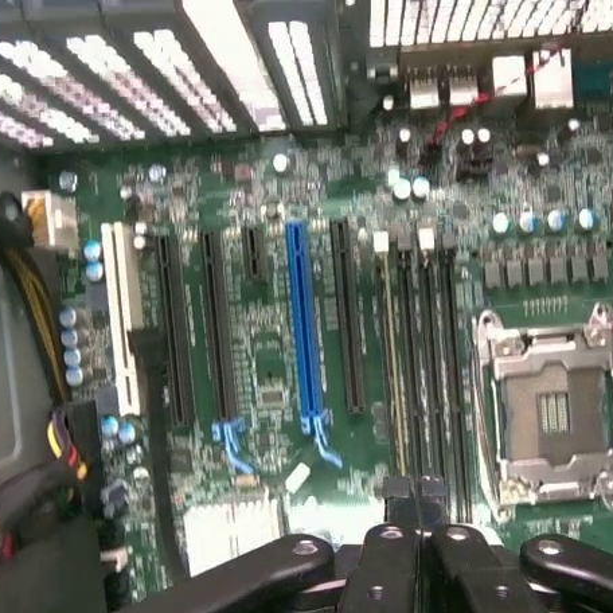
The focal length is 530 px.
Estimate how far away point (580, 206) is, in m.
0.26
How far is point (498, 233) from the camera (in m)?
0.25
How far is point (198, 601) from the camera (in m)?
0.08
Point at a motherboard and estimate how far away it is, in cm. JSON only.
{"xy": [309, 321], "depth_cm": 24.7}
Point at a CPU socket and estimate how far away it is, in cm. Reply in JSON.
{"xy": [554, 436], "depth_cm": 25.6}
